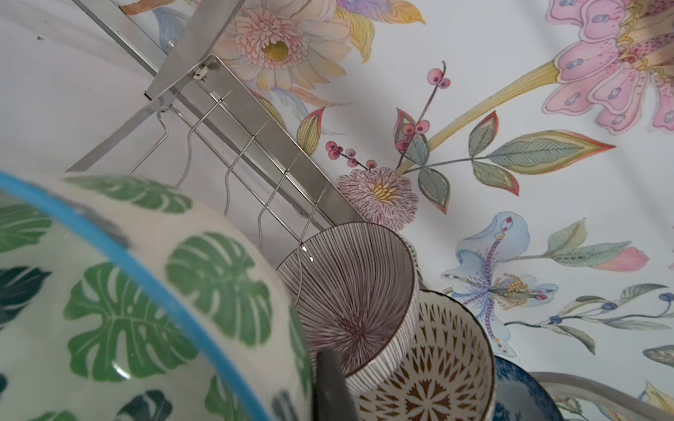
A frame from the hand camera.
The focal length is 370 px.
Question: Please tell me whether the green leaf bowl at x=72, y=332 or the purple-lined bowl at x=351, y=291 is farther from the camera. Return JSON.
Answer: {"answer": "purple-lined bowl"}

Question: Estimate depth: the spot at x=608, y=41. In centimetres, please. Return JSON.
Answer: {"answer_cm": 25.2}

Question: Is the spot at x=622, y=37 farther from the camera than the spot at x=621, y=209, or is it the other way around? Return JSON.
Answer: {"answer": "spot at x=621, y=209"}

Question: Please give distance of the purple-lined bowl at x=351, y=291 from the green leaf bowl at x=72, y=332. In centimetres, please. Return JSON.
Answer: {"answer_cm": 17.0}

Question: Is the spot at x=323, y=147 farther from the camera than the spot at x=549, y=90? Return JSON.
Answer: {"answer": true}

